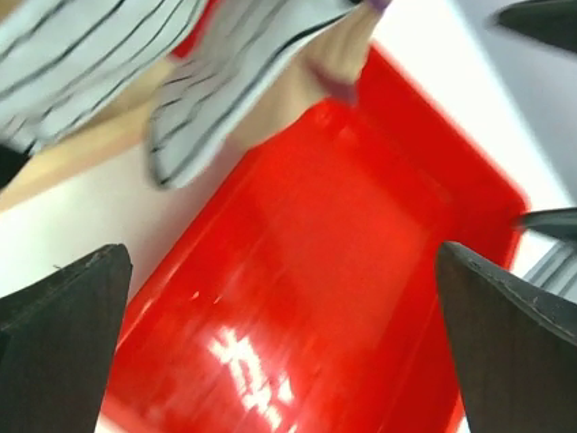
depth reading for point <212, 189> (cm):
50
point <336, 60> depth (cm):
35
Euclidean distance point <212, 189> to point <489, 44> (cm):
55
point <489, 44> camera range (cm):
81
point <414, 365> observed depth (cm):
55
